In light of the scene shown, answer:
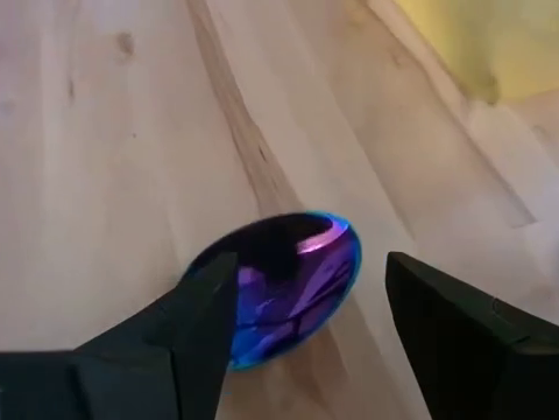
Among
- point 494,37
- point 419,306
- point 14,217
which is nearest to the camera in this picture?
point 419,306

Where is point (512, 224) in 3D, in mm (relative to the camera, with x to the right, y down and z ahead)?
(98, 6, 156)

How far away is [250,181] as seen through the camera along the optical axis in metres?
0.16

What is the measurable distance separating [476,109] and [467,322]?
154 millimetres

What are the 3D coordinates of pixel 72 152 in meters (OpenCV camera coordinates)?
(-0.086, -0.024, 0.159)

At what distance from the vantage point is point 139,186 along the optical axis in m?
0.15

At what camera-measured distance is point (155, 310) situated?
2.70 inches

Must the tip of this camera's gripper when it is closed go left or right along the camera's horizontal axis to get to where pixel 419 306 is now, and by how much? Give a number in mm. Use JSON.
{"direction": "right", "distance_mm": 20}

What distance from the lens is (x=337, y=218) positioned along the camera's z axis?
0.12 metres

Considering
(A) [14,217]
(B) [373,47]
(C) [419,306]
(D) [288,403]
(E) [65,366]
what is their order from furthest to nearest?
(B) [373,47], (A) [14,217], (D) [288,403], (C) [419,306], (E) [65,366]

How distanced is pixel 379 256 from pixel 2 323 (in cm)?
13.1

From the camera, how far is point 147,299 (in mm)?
130

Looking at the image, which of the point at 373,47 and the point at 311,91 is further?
the point at 373,47

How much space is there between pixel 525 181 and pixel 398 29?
11.4 centimetres

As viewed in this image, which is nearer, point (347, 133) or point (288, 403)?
point (288, 403)

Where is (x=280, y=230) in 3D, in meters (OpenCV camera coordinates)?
(0.000, 0.006, 0.115)

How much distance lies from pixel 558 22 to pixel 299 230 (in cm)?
14.3

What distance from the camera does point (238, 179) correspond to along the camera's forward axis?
0.518 ft

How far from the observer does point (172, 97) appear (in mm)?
178

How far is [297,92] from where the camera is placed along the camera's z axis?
18.6 centimetres

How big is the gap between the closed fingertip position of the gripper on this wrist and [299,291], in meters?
0.009

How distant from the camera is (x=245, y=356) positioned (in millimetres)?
111

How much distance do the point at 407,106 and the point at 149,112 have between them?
0.406ft

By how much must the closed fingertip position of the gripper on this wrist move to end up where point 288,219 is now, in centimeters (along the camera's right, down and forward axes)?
(-0.9, -1.4, 0.9)

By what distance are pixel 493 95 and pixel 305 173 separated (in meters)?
0.11

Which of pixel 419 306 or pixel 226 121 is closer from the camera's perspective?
pixel 419 306

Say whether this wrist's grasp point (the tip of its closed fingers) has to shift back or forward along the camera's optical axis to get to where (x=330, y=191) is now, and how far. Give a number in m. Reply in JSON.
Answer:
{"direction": "forward", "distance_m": 0.048}
